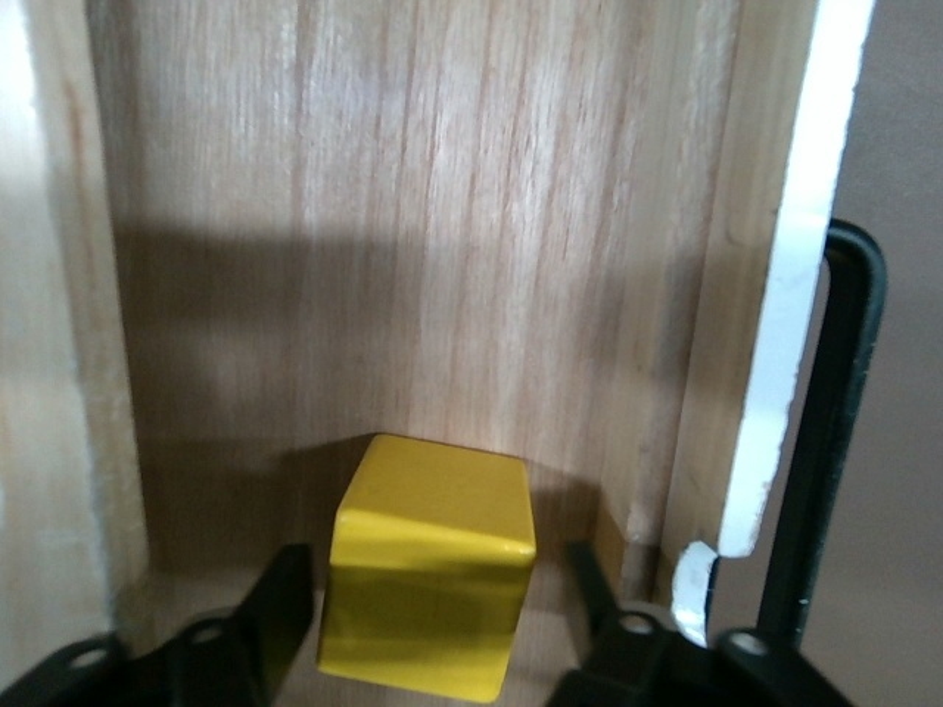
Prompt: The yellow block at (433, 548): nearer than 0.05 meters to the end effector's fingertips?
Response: yes

